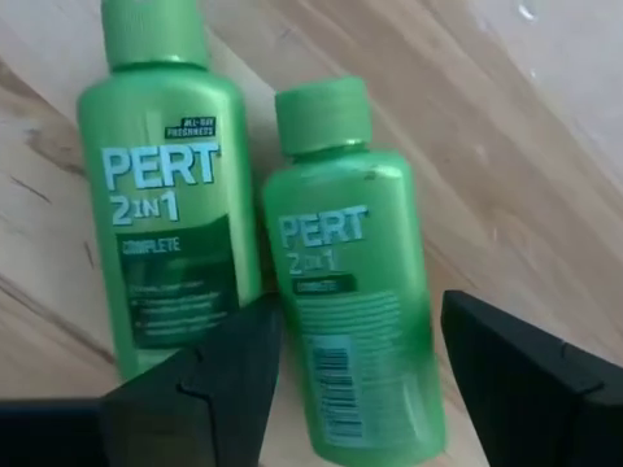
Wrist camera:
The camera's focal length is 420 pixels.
estimated depth of the bright green bottle at column 342, row 222:
9.6 cm
jaw alignment to the bright green bottle at column 342, row 222:
left: 0.7 cm / up: 2.4 cm
